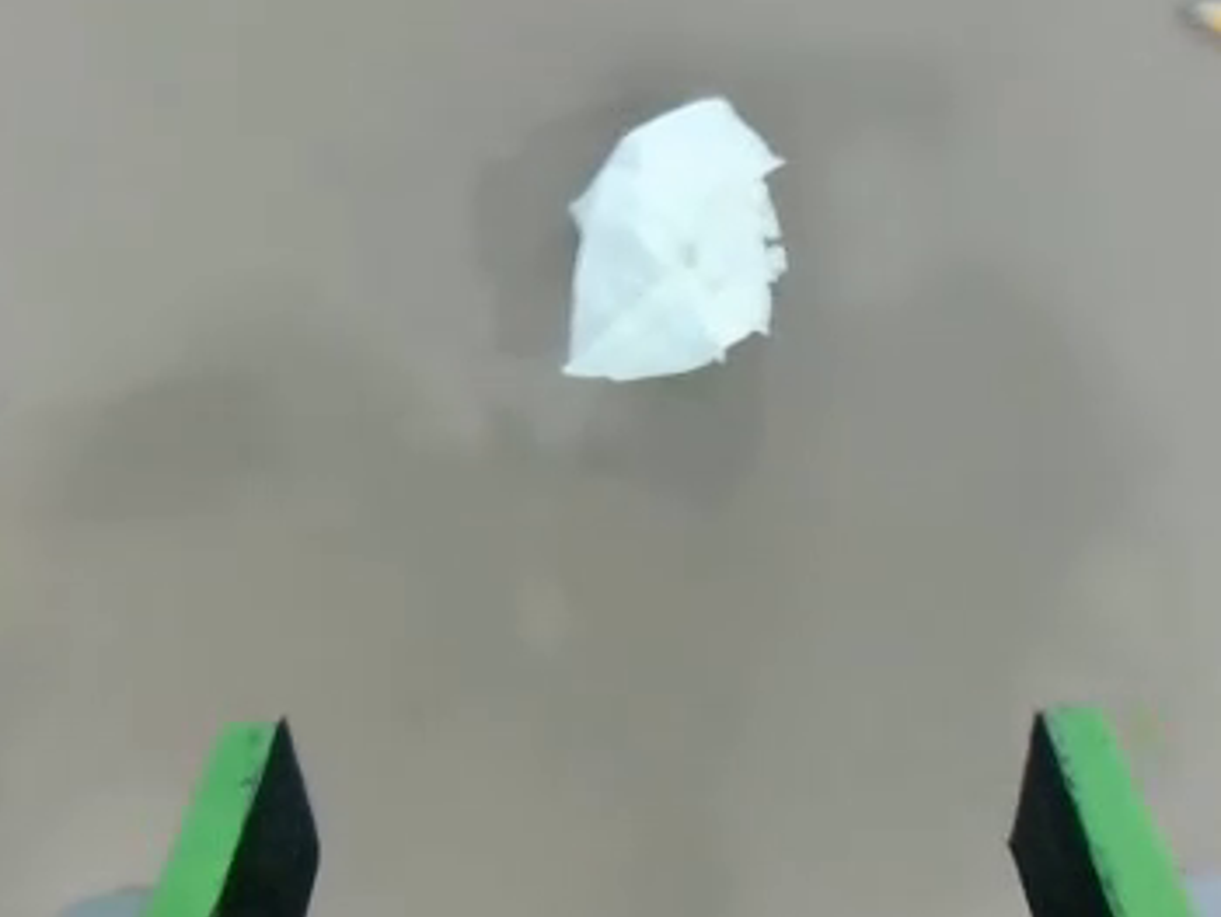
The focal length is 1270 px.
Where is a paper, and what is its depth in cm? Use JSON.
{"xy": [678, 256], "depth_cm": 25.7}
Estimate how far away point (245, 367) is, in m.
0.294
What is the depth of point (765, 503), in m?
0.296
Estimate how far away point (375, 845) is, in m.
0.305
